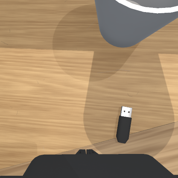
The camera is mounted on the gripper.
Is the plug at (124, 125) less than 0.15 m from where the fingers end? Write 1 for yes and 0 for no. 1
